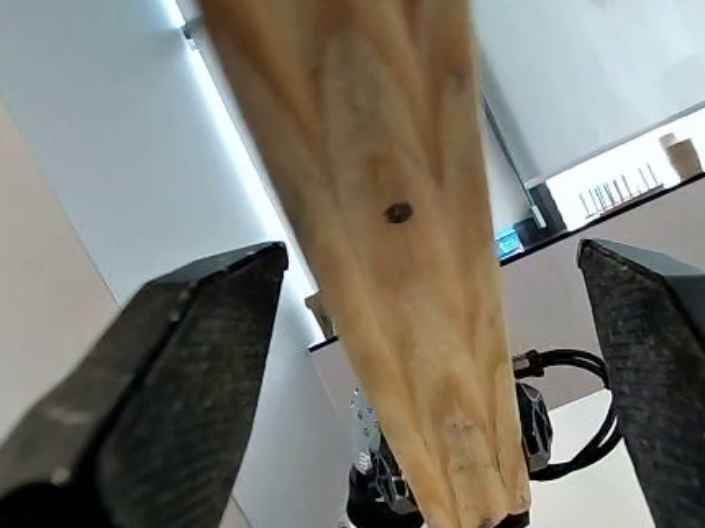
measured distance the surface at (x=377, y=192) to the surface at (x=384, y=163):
5mm
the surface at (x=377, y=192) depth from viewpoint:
80mm
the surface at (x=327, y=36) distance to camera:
69mm
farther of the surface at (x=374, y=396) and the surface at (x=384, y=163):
the surface at (x=374, y=396)
